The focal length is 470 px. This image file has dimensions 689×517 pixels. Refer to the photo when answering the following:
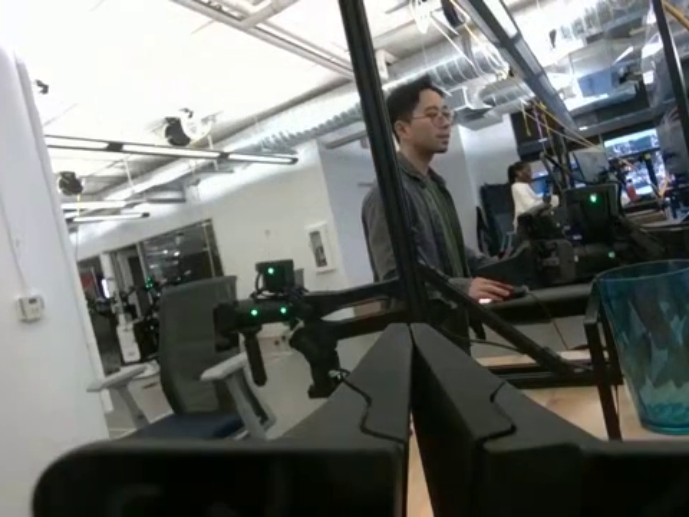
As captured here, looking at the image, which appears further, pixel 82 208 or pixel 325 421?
pixel 82 208

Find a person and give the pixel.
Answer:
[415, 216]

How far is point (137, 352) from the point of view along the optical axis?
5.18m

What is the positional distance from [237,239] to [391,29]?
2803 mm

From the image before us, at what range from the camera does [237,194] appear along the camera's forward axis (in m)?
5.53

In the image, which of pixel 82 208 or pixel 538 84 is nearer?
pixel 538 84

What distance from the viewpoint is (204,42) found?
12.374 ft

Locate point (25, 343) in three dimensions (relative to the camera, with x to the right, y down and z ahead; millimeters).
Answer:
(-1624, 436, 2442)

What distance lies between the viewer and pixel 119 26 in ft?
10.96

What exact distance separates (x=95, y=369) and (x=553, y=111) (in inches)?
196.48

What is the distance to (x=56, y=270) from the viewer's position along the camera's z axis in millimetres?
2691

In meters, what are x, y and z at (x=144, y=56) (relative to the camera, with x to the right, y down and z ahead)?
(-1.579, -1.598, 3.771)

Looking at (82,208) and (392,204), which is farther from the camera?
(82,208)

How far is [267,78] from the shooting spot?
4583 millimetres

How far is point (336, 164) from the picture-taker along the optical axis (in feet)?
18.09

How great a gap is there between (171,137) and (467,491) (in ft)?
17.38

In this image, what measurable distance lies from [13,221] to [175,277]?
3024 millimetres

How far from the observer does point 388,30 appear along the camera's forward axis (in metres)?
4.38
